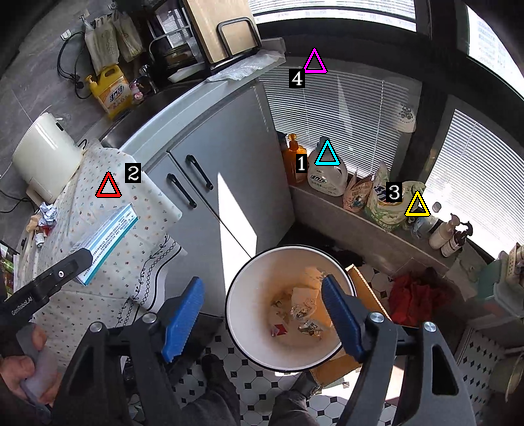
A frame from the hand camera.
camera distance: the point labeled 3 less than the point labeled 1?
Yes

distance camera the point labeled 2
~283 mm

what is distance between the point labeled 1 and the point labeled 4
~333 mm

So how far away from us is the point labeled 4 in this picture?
~436 mm

